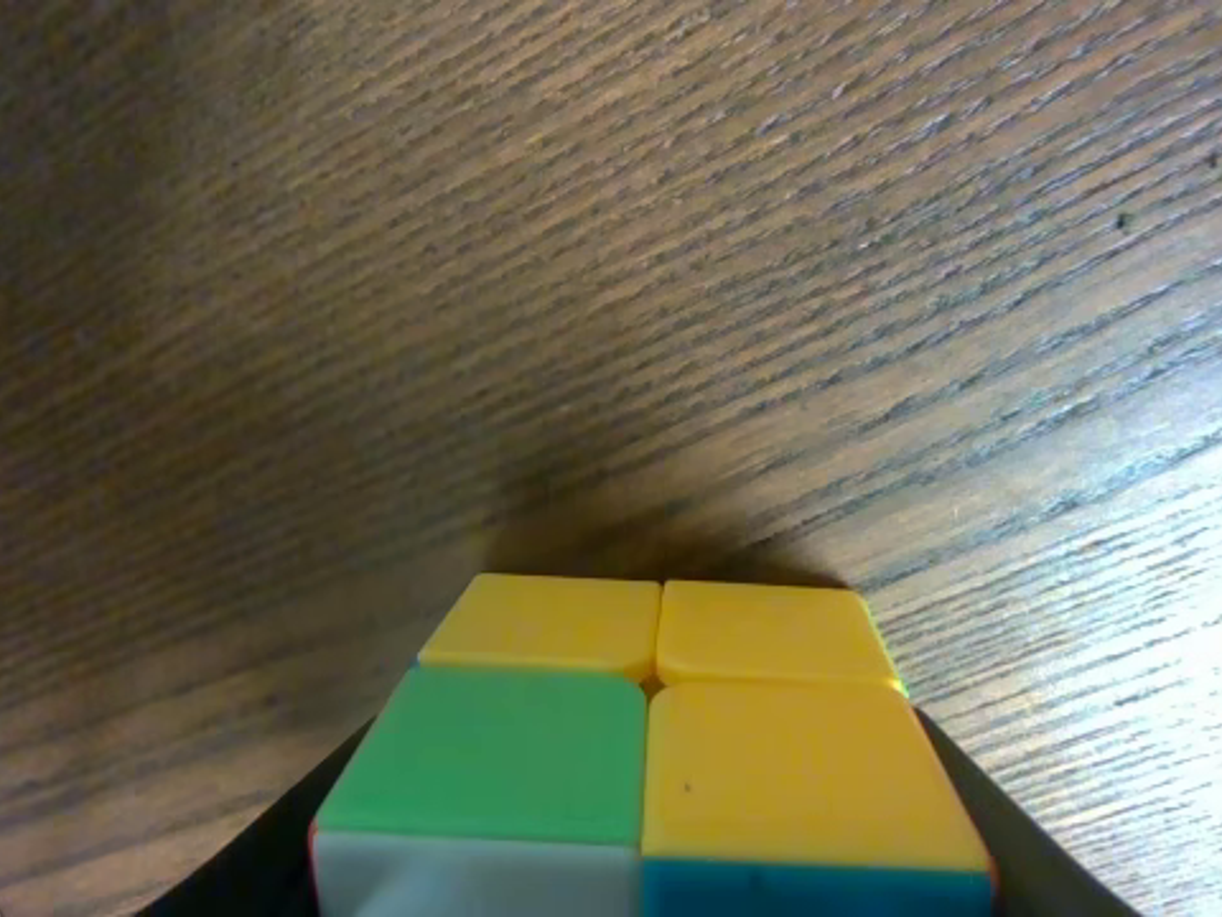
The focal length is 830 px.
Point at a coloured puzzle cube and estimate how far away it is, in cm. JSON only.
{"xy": [540, 798], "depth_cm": 6.3}
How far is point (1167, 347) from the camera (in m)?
0.092
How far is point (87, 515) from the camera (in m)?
0.115
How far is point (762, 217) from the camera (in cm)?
9.5
